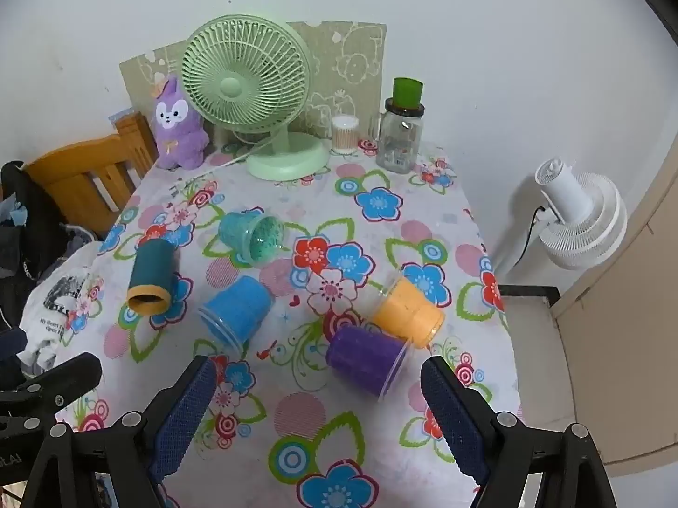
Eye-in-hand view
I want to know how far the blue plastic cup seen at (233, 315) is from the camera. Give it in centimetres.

30.6 cm

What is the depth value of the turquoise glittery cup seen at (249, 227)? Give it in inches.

14.4 in

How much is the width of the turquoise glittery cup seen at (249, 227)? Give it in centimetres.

6.5 cm

